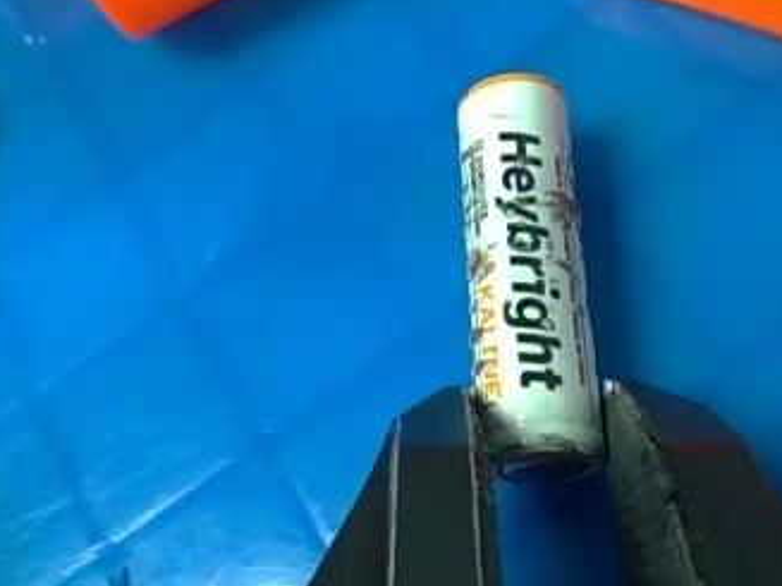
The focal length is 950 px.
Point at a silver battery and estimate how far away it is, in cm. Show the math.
Location: (527, 271)
Edges: (471, 277), (585, 264)
Apparent span = sqrt((585 - 471)**2 + (277 - 264)**2) = 115 px
Actual span ~ 1.3 cm
Depth = focal length * actual span / apparent span = 950 * 1.3 / 115 = 10.7 cm
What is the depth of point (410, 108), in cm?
13.2
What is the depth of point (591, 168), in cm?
12.1
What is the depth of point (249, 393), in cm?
12.2
